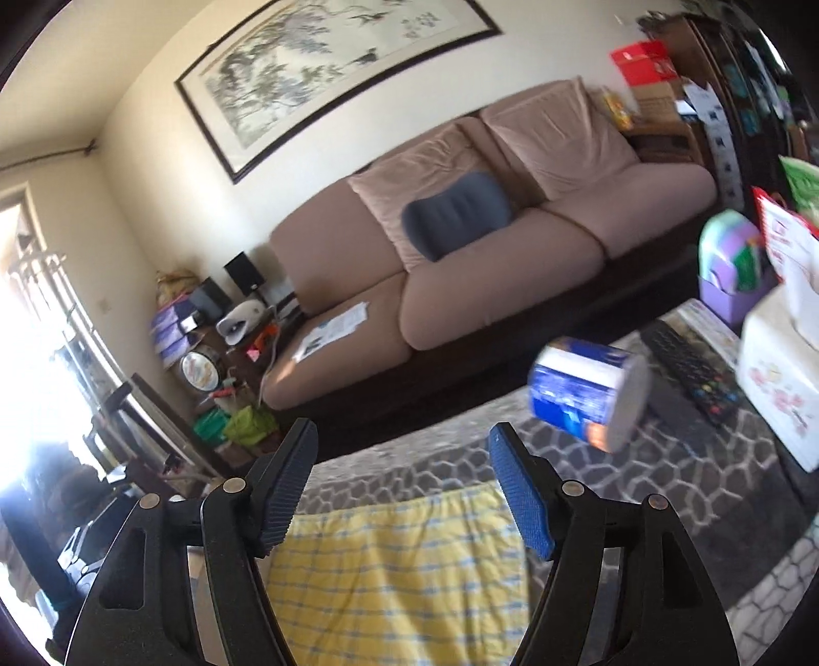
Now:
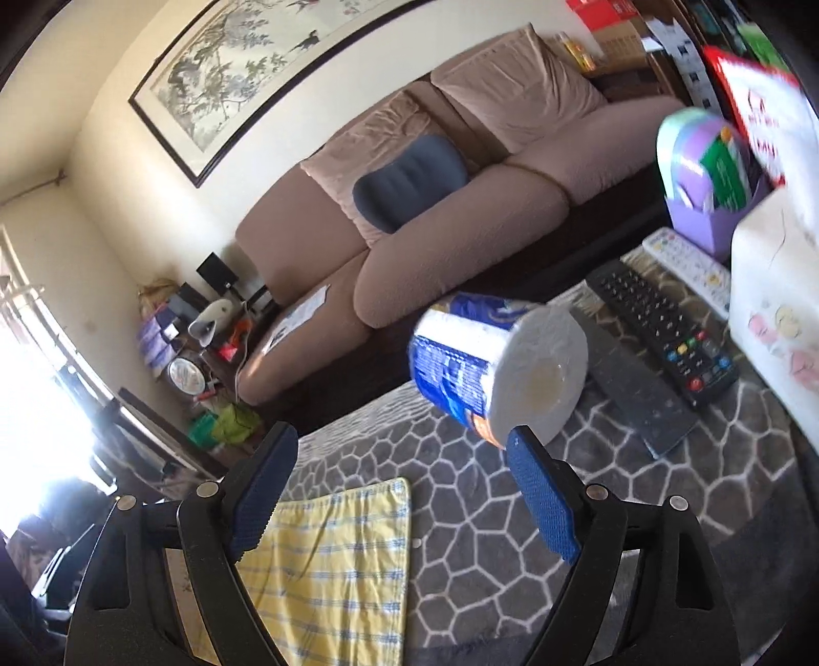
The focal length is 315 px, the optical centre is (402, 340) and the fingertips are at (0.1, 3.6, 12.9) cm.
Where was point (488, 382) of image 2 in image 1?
[610, 402]
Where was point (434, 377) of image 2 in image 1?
[558, 397]
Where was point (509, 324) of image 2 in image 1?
[619, 364]
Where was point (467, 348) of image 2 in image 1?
[589, 377]
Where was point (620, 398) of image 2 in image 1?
[668, 418]
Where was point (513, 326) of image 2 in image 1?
[623, 365]
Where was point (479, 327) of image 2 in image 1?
[597, 364]
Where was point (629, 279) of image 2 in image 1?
[670, 337]
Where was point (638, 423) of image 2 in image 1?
[681, 433]
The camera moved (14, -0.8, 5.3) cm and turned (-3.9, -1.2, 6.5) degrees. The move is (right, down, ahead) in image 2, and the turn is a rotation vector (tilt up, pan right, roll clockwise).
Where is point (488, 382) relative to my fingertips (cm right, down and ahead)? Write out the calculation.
Same point in image 1: (610, 402)
Lens distortion: too large to triangulate
Depth by eye ≈ 17.2 cm
Right of the camera ≈ 4.9 cm
Down from the camera ≈ 2.4 cm
From the fingertips = (right, down, depth) − fingertips = (4.9, 2.4, 17.2) − (0.1, 3.6, 12.9) = (4.8, -1.2, 4.3) cm
Between the fingers? no
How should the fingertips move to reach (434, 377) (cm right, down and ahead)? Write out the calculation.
Same point in image 1: (558, 397)
Lens distortion: too large to triangulate
Depth by eye ≈ 22.8 cm
Right of the camera = (x − centre x) × depth ÷ focal length = (434 − 402) × 22.8 ÷ 315 = 2.3 cm
Down from the camera = (y − centre y) × depth ÷ focal length = (377 − 340) × 22.8 ÷ 315 = 2.7 cm
From the fingertips = (right, down, depth) − fingertips = (2.3, 2.7, 22.8) − (0.1, 3.6, 12.9) = (2.2, -0.9, 9.9) cm
Between the fingers? no
